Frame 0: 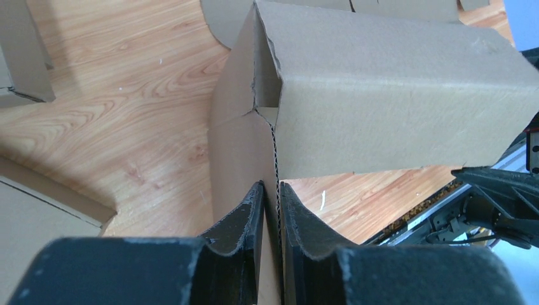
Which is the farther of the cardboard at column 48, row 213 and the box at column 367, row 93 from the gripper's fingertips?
cardboard
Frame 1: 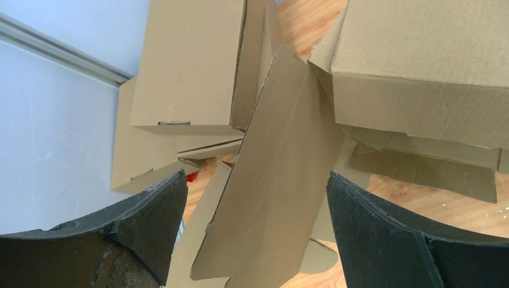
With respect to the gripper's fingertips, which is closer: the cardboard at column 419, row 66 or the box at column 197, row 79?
cardboard
